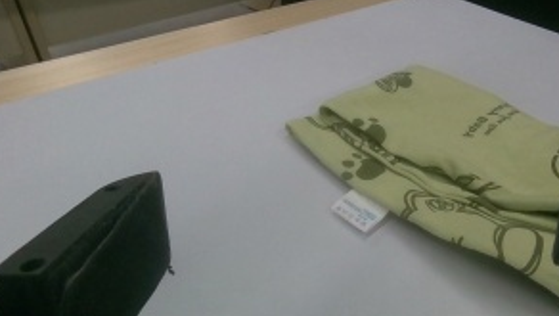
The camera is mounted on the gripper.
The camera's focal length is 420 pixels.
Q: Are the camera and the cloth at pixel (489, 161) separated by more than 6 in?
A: Yes.
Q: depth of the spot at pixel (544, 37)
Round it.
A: 17 in.
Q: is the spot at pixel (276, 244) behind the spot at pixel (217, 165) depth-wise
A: No.
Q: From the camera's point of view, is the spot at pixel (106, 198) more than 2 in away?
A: Yes.
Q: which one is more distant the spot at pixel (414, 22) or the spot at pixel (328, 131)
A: The spot at pixel (414, 22).
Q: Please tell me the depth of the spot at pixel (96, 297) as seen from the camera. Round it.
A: 3 in.
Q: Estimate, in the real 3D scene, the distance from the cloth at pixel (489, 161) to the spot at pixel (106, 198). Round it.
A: 9 in.
